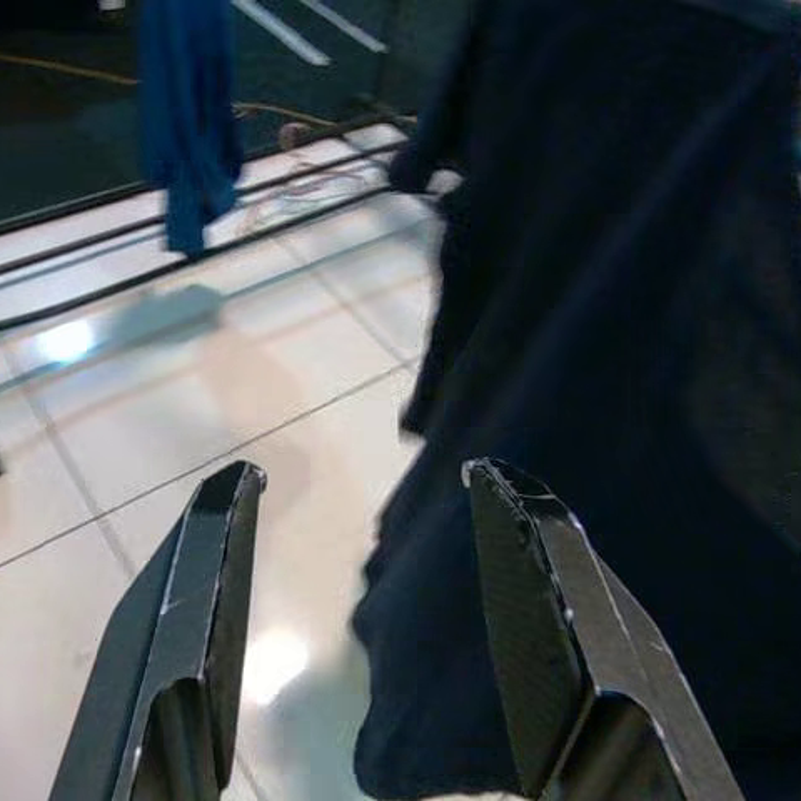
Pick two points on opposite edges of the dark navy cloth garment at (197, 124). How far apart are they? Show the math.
True size ≈ 11.9 cm
Edges: (141, 129), (236, 121)
Size in the image = √((236 − 141)² + (129 − 121)²) = 95 px
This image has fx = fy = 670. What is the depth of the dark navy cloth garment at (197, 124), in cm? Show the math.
Depth = focal length × true size / size in the image = 670 × 11.9 / 95 = 83.9 cm
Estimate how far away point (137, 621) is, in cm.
7.5
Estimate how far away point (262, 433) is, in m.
0.978
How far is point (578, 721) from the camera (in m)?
0.070
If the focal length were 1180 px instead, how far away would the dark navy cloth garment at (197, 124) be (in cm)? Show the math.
Depth = focal length × true size / size in the image = 1180 × 11.9 / 95 = 147.8 cm
